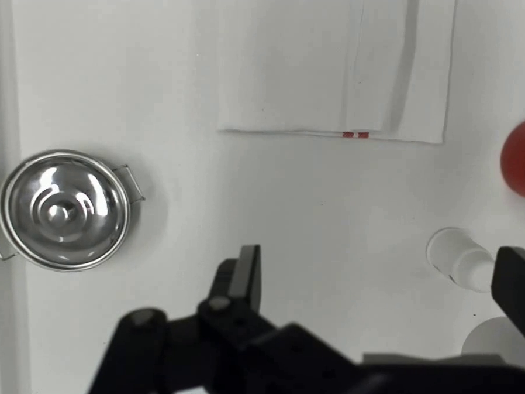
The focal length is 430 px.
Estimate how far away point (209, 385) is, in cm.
11.5
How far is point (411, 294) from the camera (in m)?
0.425
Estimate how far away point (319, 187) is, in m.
0.397
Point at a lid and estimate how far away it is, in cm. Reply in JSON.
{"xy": [64, 206], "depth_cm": 35.8}
